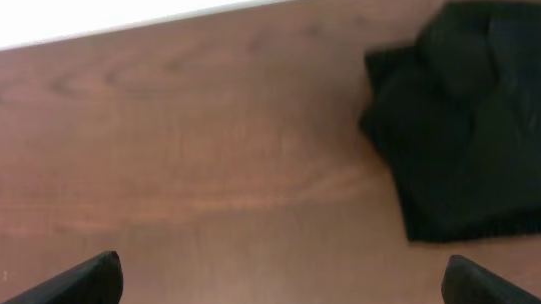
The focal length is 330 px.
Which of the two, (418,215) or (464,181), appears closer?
(464,181)

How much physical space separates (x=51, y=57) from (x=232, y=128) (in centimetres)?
36.3

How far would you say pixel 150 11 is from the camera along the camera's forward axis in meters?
0.551

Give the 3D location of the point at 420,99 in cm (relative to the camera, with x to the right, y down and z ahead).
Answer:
(15.6, -5.5, 33.4)

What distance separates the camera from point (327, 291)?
1.205 feet

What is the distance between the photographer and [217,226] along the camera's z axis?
0.416 metres

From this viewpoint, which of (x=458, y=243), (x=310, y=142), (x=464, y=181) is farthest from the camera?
(x=310, y=142)

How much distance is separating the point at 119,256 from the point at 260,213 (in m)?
0.190

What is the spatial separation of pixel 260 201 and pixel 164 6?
366 mm

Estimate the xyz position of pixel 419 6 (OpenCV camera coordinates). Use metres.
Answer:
(0.234, -0.230, 0.506)

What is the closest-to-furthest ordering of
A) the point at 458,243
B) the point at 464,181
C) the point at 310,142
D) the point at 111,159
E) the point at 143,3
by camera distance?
the point at 464,181
the point at 458,243
the point at 310,142
the point at 111,159
the point at 143,3

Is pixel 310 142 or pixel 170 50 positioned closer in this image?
pixel 310 142

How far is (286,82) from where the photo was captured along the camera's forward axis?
48.7 cm

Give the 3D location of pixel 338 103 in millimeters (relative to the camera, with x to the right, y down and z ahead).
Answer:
(96, -69, 460)

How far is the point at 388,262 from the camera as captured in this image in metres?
0.369

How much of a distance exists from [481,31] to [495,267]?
25.7 centimetres

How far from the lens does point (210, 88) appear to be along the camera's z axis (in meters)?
0.502

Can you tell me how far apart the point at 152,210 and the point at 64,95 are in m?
0.264

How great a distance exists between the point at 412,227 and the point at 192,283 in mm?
273

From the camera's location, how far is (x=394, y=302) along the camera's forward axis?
0.353 meters

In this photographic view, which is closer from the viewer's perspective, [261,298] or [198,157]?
[261,298]

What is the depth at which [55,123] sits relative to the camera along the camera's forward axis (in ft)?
1.698

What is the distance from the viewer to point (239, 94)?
1.605 feet
